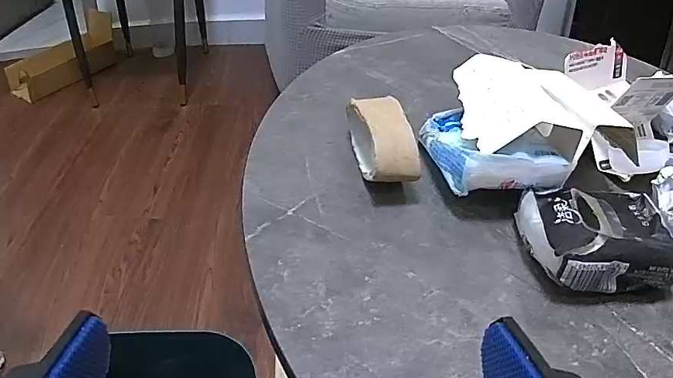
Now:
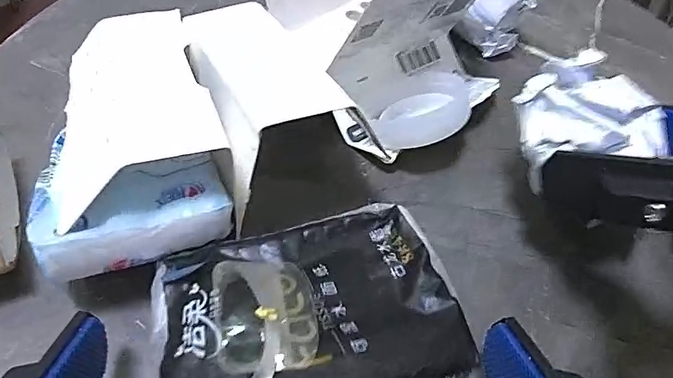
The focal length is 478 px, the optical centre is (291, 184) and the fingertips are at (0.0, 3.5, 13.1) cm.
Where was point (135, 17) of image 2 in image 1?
[492, 59]
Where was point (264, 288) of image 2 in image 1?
[593, 205]
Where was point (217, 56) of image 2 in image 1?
[555, 91]
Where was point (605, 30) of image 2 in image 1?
out of view
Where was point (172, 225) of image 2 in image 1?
[545, 166]
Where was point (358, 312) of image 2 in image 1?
[633, 231]
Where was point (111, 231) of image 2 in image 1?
[518, 158]
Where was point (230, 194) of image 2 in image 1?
[569, 161]
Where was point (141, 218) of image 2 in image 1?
[530, 157]
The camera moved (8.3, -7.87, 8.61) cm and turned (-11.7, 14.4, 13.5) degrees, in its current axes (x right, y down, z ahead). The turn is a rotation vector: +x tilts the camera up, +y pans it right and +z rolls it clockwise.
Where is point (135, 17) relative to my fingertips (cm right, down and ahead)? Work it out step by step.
In image 1: (492, 59)
Lens distortion: too large to triangulate
Estimated depth: about 15.1 cm
Right of the camera: about -5.4 cm
Down from the camera: about -5.8 cm
From the fingertips = (right, down, depth) - fingertips = (-5.4, -5.8, 15.1) - (0.0, 3.5, 13.1) = (-5.4, -9.3, 2.0) cm
Is that point where the fingertips would close? no
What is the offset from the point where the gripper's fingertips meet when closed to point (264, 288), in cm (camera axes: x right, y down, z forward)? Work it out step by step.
In image 1: (593, 205)
Lens distortion: large, but it mostly cancels out here
Without the rotation = (593, 205) rotated by (11.7, -14.4, -13.5) degrees = (437, 58)
Shift in y = 58 - 288 = -230 px
Pixels from centre = 58 - 184 = -126 px
Depth = (focal length * move down - pixels from centre * move ahead) / shift = (478 * (-7.87) - (-126) * 8.61) / (-230) = (-3761.86 - (-1084.86)) / (-230) = -2677 / (-230) = 11.6 cm
Right of the camera = (x - centre x) * depth / focal length = (264 - 291) * 11.6 / 478 = -0.7 cm
Down from the camera = (y - centre y) * depth / focal length = (288 - 184) * 11.6 / 478 = 2.5 cm
From the fingertips = (right, down, depth) - fingertips = (-0.7, 2.5, 11.6) - (0.0, 3.5, 13.1) = (-0.7, -1.0, -1.5) cm
Is that point where the fingertips would close? maybe
